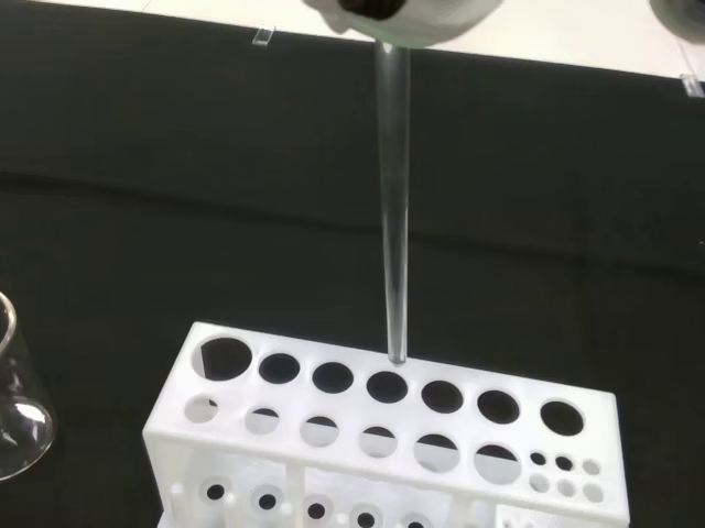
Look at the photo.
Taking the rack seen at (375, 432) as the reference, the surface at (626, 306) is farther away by 196 millimeters.
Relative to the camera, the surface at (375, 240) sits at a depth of 565 millimeters.
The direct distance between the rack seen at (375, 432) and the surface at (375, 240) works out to 253 millimeters.
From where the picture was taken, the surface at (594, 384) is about 474 millimeters away.
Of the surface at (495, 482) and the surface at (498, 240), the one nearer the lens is the surface at (495, 482).
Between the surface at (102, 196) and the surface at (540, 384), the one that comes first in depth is the surface at (540, 384).
